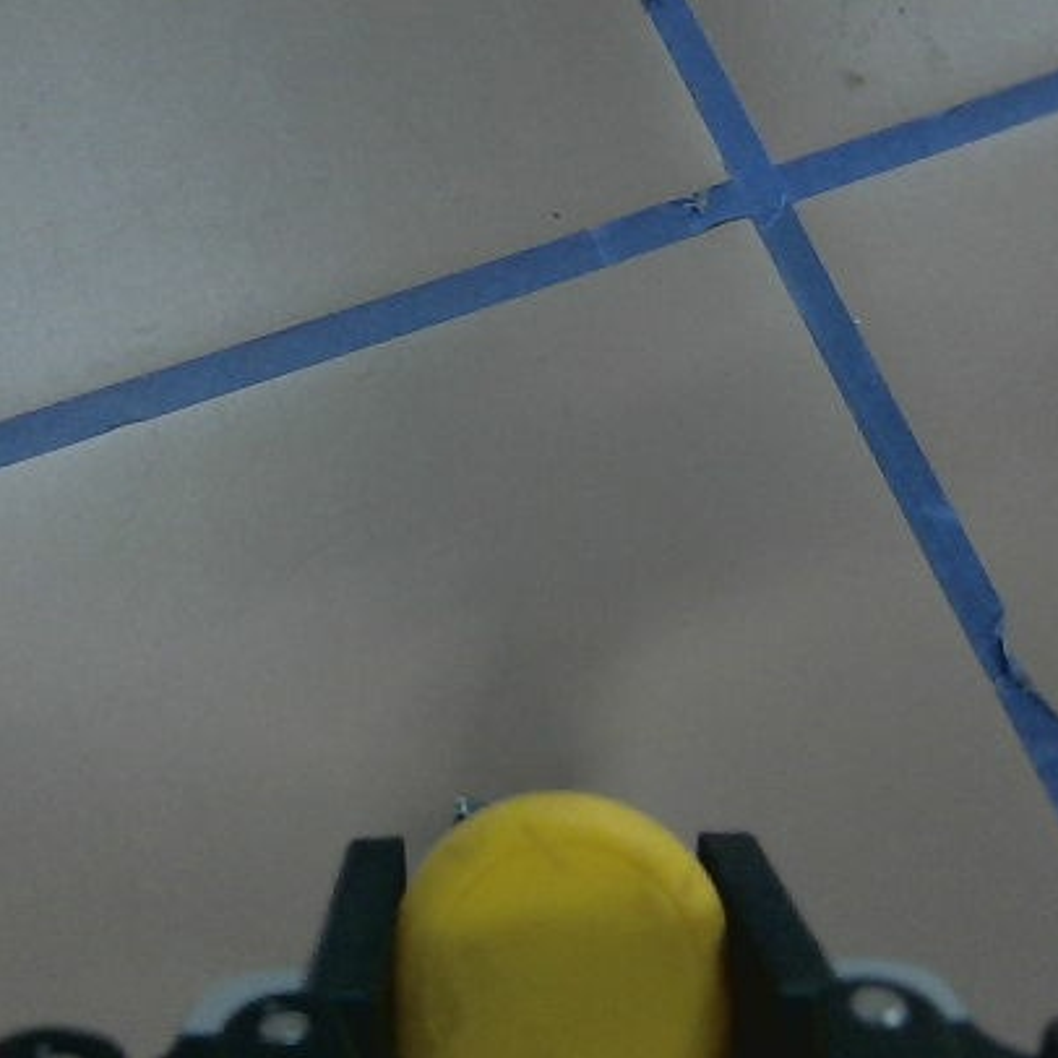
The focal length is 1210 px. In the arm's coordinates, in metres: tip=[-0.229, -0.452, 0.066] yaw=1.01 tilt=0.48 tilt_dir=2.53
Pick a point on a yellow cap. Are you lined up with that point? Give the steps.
Yellow cap: pixel (561, 931)
Going straight down, the gripper lands at: (547, 913)
Error right in the picture ≈ -0.001 m
Error up in the picture ≈ -0.003 m
Picture right, in the arm's axes = (cos(yaw), sin(yaw)) = (cos(1.01), sin(1.01)) = (0.532, 0.847)
Picture up, in the arm's axes = (-sin(yaw), cos(yaw)) = (-0.847, 0.532)
Move = error right × picture right + error up × picture up = -0.001 × (0.532, 0.847) + (-0.003) × (-0.847, 0.532) = (0.002, -0.002) m
Target = tip + move = (-0.229, -0.452) + (0.002, -0.002) = (-0.227, -0.454) m
Length of the move = √(0.002² + (-0.002)²) = 0.003 m
Lined up (within 0.02 m)? 0.003 < 0.02, so yes
